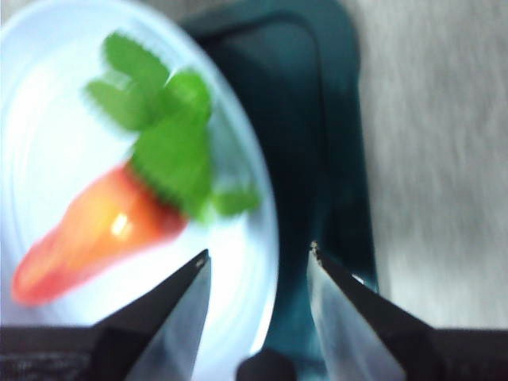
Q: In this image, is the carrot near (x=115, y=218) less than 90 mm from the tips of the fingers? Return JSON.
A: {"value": true}
